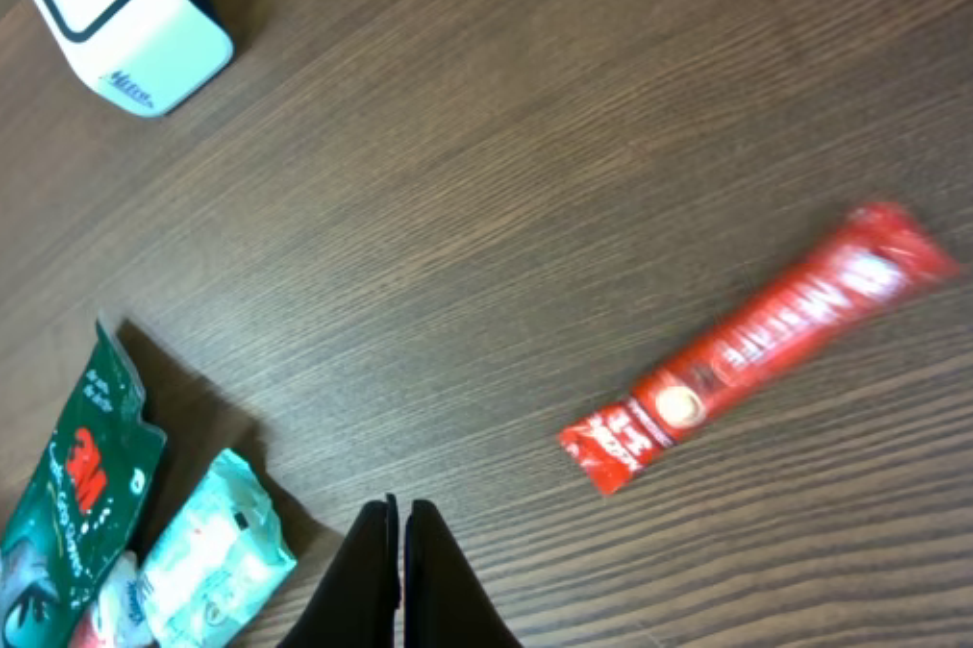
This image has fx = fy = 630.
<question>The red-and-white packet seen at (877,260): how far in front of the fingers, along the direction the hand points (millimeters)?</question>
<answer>143mm</answer>
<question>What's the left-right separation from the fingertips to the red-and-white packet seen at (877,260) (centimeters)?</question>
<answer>right: 17.6cm</answer>
